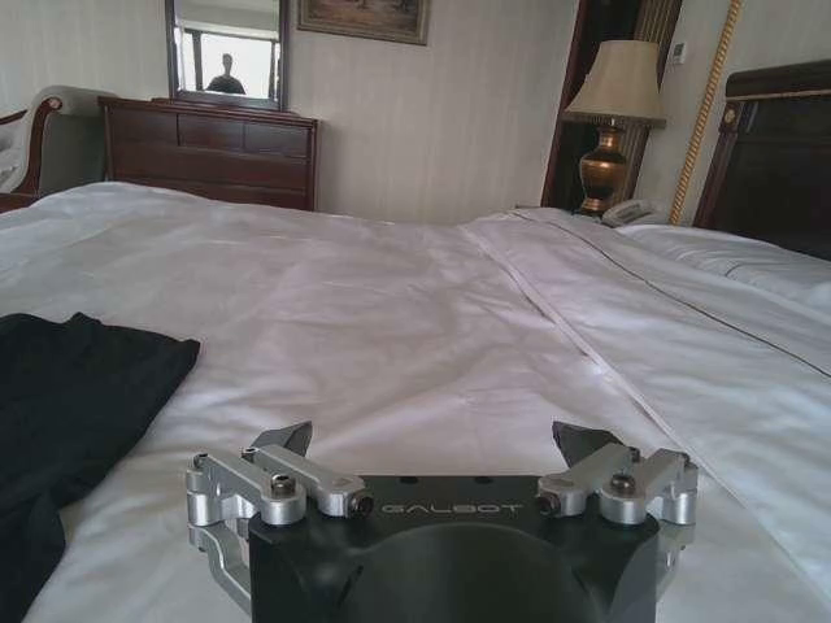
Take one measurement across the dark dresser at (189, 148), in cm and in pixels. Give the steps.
Actual size: about 114.0 cm
Opposite edges: (106, 140), (314, 162)
Size in the image = sqrt((314 - 106)^2 + (162 - 140)^2) = 209 px
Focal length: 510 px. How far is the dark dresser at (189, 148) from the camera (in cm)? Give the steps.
Depth = focal length * actual size / size in the image = 510 * 114.0 / 209 = 278.2 cm
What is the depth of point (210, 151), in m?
2.86
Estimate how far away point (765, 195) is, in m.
1.62
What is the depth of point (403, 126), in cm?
338.3
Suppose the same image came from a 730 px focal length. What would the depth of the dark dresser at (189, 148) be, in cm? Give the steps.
Depth = focal length * actual size / size in the image = 730 * 114.0 / 209 = 398.2 cm
